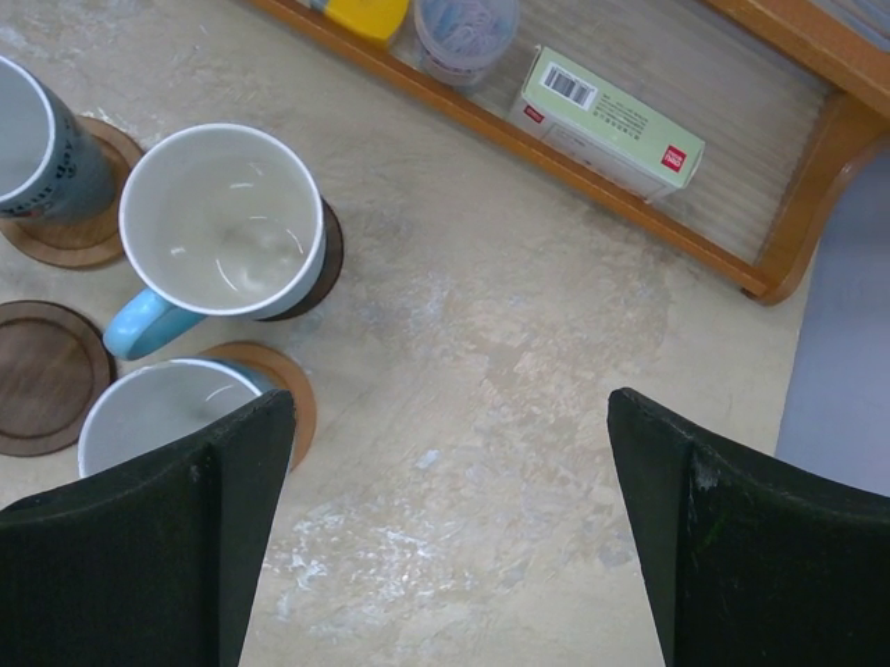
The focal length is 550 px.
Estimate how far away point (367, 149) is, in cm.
35.1
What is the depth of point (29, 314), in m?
0.310
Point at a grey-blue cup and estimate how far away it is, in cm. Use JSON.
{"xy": [57, 177], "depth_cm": 24.5}
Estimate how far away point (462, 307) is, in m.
0.359
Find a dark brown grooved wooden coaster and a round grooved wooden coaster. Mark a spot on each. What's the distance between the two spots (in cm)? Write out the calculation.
Dark brown grooved wooden coaster: pixel (57, 367), depth: about 31.3 cm
Round grooved wooden coaster: pixel (252, 355), depth: about 33.1 cm
Difference across the image: about 10.7 cm
Depth difference = 33.1 - 31.3 = 1.8 cm
Distance = sqrt(difference across the image^2 + depth difference^2) = sqrt(10.7^2 + 1.8^2) = 10.9 cm
